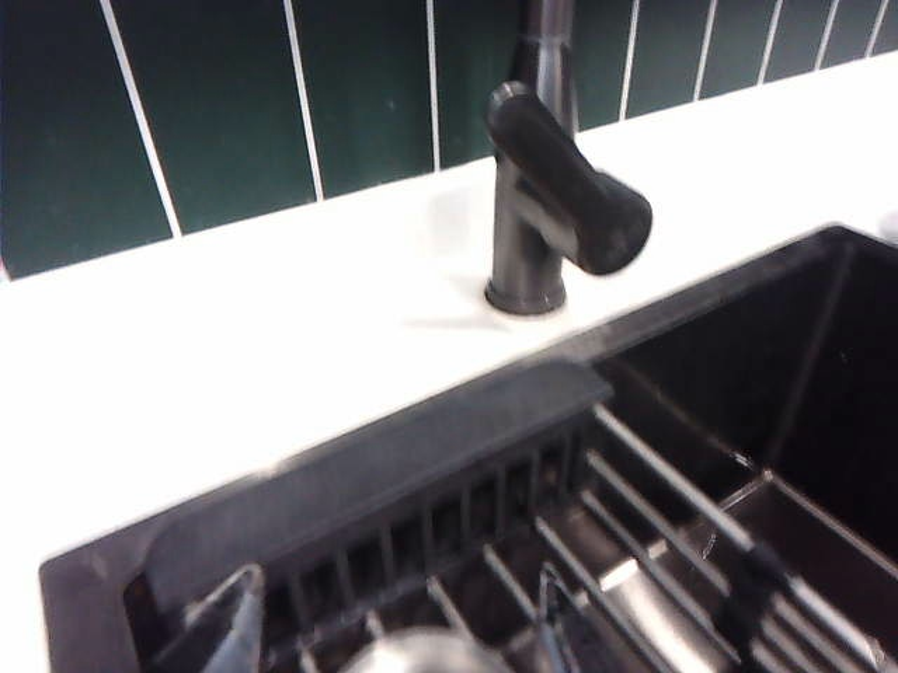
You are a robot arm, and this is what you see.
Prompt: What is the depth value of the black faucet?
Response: Approximately 26.9 cm.

